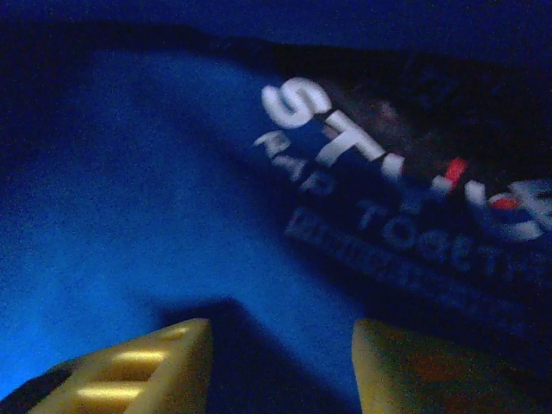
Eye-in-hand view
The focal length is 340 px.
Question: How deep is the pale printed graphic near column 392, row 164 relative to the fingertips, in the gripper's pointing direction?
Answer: 3.0 in

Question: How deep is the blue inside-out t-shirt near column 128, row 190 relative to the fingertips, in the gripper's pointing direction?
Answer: 1.8 in

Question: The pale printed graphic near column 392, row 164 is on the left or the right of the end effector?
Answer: right

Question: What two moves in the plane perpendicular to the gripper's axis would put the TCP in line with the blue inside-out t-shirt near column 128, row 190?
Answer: left 2.2 in, then up 0.9 in

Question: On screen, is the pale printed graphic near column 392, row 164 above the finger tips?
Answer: yes

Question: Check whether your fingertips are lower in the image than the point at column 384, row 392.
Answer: no

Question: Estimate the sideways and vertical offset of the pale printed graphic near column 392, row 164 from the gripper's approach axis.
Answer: right 2.0 in, then up 1.0 in

